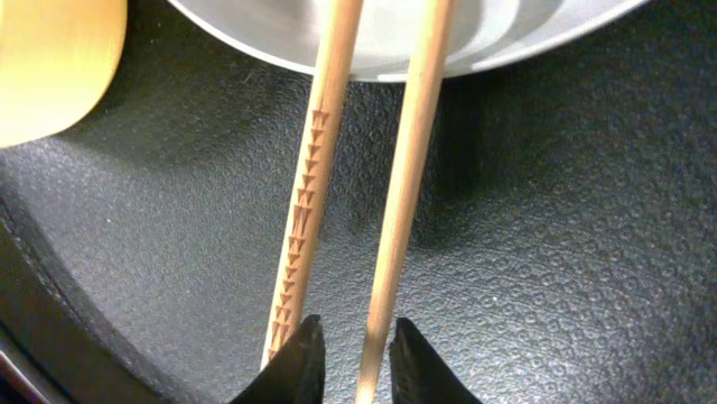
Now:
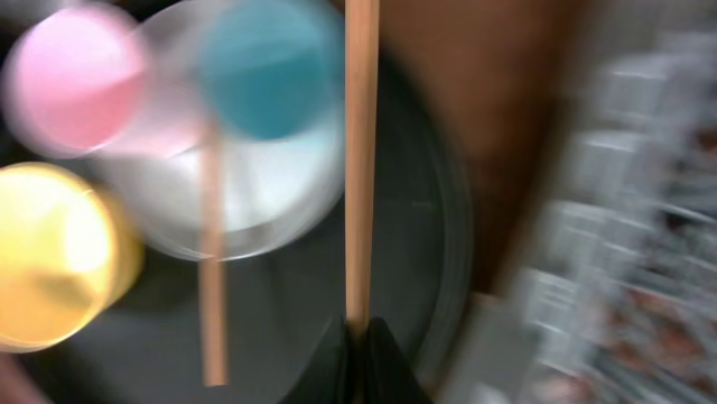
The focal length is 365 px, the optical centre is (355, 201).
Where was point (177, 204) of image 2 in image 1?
out of view
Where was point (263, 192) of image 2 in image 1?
out of view
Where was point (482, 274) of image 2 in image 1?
out of view
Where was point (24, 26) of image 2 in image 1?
out of view
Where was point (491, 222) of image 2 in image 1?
out of view
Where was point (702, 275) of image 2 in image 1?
out of view
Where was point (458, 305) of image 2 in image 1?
out of view
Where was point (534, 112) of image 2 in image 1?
out of view
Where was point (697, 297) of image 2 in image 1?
out of view
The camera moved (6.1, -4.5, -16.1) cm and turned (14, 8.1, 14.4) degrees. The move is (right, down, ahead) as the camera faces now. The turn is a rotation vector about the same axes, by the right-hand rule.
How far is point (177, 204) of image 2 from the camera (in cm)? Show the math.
Same point in image 1: out of view, so can't triangulate
Depth ≈ 27.8 cm
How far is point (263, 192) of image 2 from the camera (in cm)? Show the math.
Same point in image 1: out of view, so can't triangulate
Depth ≈ 27.2 cm
